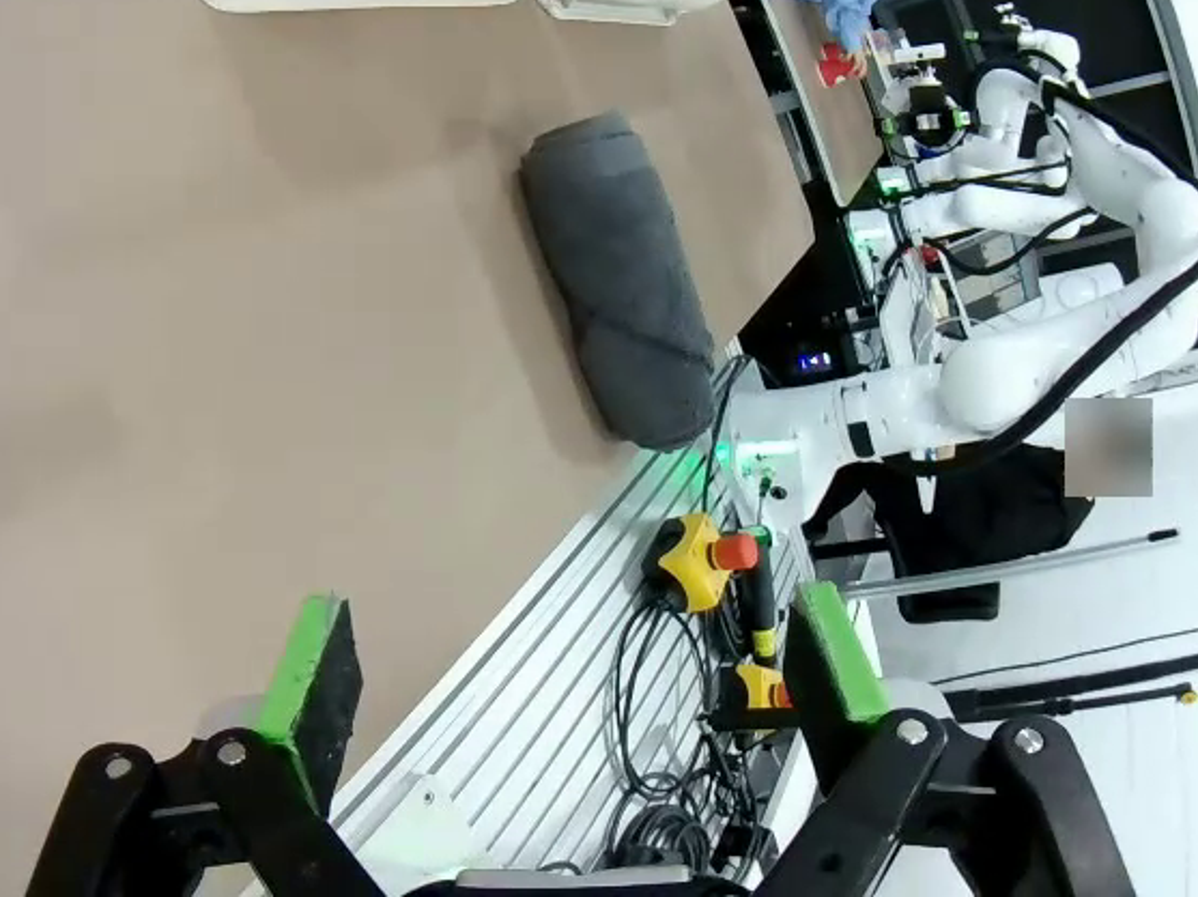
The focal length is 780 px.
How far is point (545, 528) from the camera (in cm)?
42.8
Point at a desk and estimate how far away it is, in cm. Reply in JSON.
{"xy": [155, 340], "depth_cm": 26.1}
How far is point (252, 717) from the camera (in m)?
0.102
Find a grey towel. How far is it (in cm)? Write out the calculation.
Position in the image: (620, 276)
Edges: (569, 126), (679, 445)
Size in the image = sqrt((679 - 569)^2 + (445 - 126)^2) = 337 px
Real size: about 20.2 cm
Distance = focal length * real size / size in the image = 780 * 20.2 / 337 = 46.8 cm
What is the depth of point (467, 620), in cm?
36.5
